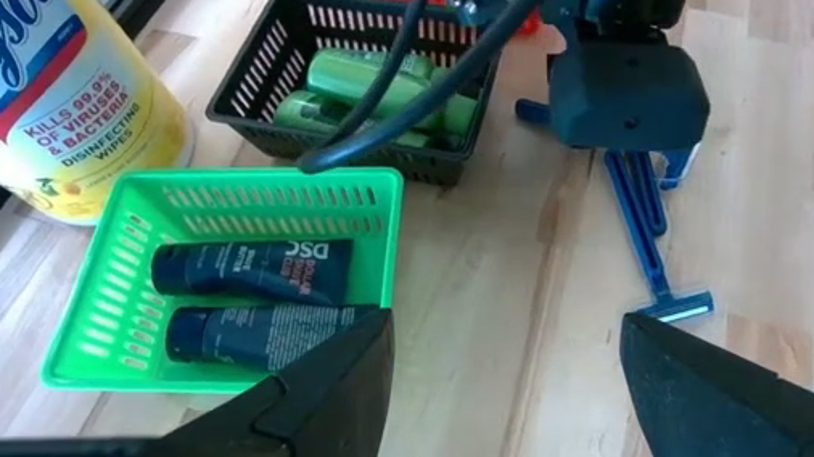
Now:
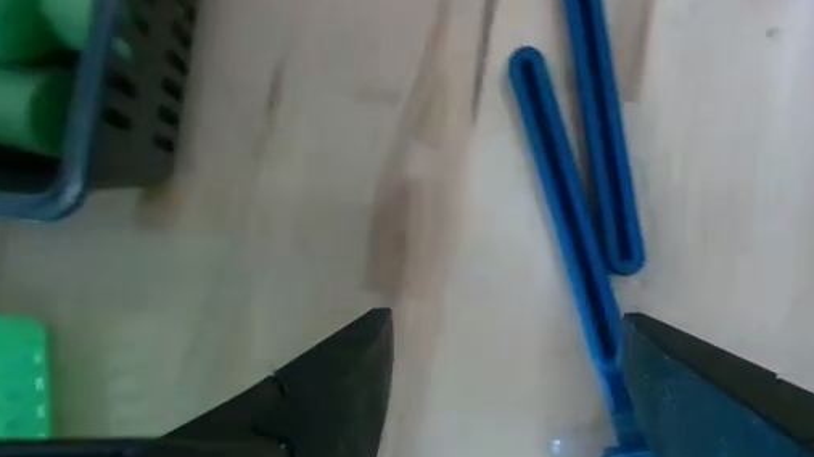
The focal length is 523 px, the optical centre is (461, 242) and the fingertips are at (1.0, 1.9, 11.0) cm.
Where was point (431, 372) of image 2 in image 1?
[567, 276]
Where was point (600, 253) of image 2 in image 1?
[647, 228]
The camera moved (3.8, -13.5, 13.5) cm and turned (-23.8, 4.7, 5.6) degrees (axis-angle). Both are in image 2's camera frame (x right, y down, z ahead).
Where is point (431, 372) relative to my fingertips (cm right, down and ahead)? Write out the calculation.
Same point in image 1: (567, 276)
Lens distortion: small
Corrected for the turn = (567, 276) rotated by (23.8, -4.7, -5.6) degrees = (520, 43)
Disparity in y = 43 - 372 = -329 px
Pixels from centre = 43 - 242 = -199 px
Depth = (focal length × move down - pixels from centre × move ahead) / disparity = (523 × (-13.5) - (-199) × 13.5) / (-329) = (-7060.5 - (-2686.5)) / (-329) = -4374 / (-329) = 13.3 cm
Right of the camera = (x - centre x) × depth / focal length = (431 - 461) × 13.3 / 523 = -0.8 cm
Down from the camera = (y - centre y) × depth / focal length = (372 - 242) × 13.3 / 523 = 3.3 cm
Offset = (right, down, depth) - fingertips = (-0.8, 3.3, 13.3) - (1.0, 1.9, 11.0) = (-1.8, 1.4, 2.3) cm
Between the fingers? no
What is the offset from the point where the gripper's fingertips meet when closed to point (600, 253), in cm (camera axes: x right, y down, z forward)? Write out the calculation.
Same point in image 1: (647, 228)
Lens distortion: small
Corrected for the turn = (647, 228) rotated by (23.8, -4.7, -5.6) degrees = (604, -20)
Disparity in y = -20 - 253 = -273 px
Pixels from centre = -20 - 242 = -262 px
Depth = (focal length × move down - pixels from centre × move ahead) / disparity = (523 × (-13.5) - (-262) × 13.5) / (-273) = (-7060.5 - (-3537)) / (-273) = -3523.5 / (-273) = 12.9 cm
Right of the camera = (x - centre x) × depth / focal length = (600 - 461) × 12.9 / 523 = 3.4 cm
Down from the camera = (y - centre y) × depth / focal length = (253 - 242) × 12.9 / 523 = 0.3 cm
Offset = (right, down, depth) - fingertips = (3.4, 0.3, 12.9) - (1.0, 1.9, 11.0) = (2.4, -1.6, 1.9) cm
Between the fingers? no
